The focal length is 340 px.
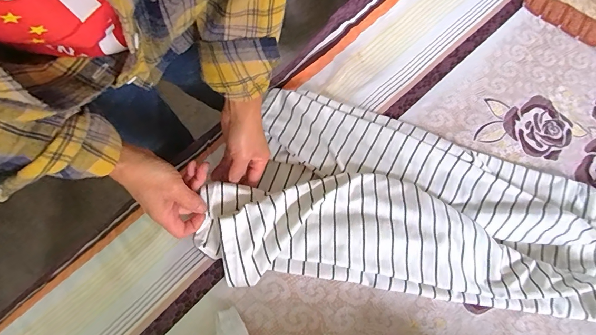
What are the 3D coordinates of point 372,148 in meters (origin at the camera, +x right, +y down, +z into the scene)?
(0.118, -0.030, 0.526)

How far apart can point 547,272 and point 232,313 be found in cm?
43.8

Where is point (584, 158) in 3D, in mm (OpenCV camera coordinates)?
(485, -16, 547)

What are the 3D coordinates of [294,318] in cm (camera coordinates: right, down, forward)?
(-0.4, 20.2, 45.1)

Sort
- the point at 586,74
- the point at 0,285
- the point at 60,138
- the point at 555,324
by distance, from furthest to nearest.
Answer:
1. the point at 0,285
2. the point at 586,74
3. the point at 555,324
4. the point at 60,138

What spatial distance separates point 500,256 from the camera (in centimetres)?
46.7

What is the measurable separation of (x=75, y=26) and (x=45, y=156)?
0.520 ft

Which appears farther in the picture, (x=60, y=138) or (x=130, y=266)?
(x=130, y=266)

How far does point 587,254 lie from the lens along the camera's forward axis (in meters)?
0.496

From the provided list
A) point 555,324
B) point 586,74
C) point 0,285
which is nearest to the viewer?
point 555,324

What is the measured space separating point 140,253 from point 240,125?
0.252m

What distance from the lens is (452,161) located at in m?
0.515

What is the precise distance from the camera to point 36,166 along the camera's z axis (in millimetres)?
336

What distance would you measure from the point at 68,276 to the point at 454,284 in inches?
22.16

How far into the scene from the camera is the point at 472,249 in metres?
0.461

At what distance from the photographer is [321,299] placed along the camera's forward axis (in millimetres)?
462

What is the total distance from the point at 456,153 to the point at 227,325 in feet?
1.353

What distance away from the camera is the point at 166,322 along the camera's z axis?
463mm

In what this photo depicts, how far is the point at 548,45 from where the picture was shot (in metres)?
0.606

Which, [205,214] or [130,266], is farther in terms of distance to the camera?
[130,266]

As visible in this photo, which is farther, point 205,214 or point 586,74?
point 586,74

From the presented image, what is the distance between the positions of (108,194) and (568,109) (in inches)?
49.54

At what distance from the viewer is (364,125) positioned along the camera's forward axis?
54.7cm
